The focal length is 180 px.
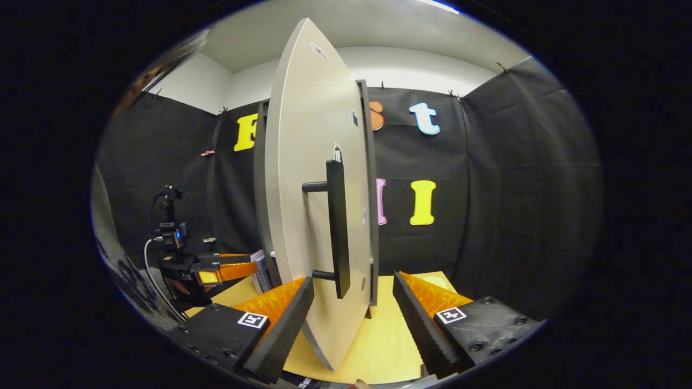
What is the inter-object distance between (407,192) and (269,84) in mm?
1414

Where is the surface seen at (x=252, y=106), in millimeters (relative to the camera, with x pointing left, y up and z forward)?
(714, 781, 981)

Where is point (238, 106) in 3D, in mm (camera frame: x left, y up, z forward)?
(886, 845, 1006)

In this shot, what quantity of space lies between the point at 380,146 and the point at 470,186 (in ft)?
2.207

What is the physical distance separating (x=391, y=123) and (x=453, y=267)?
1223mm

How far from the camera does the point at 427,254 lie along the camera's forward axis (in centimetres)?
102.4

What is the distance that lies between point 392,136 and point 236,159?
3.459 feet

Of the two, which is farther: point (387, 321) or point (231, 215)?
point (231, 215)

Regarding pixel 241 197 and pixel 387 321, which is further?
pixel 241 197

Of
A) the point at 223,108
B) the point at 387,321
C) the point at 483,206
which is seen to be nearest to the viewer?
the point at 387,321

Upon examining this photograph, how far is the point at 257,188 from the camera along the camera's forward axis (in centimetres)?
52.6

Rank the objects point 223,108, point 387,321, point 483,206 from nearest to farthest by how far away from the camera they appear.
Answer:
point 387,321
point 483,206
point 223,108

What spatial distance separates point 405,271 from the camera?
1.047 metres

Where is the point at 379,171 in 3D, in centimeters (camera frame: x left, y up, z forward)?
(-19.3, 18.3, 101.0)

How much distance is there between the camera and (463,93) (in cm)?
92.6

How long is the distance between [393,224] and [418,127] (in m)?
0.727

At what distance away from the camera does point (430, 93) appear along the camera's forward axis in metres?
0.940

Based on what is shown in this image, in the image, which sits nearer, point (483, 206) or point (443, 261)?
point (483, 206)

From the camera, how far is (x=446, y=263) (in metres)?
1.014

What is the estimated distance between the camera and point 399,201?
1015 mm

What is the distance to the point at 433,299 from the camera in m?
0.088

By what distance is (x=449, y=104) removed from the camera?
36.53 inches

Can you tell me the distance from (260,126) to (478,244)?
134.9 cm
